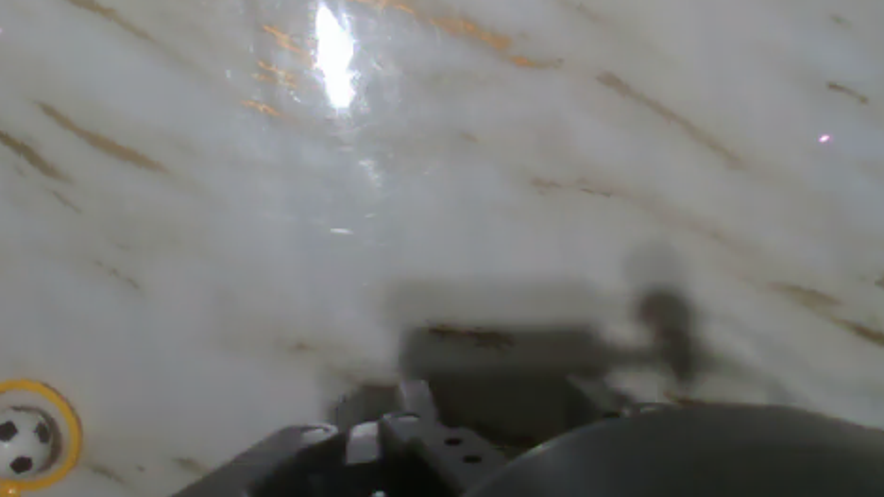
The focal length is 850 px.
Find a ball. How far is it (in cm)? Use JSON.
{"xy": [17, 435], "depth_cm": 46.1}
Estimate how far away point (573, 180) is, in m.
0.452
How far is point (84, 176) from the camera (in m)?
0.459
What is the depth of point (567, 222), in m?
0.452
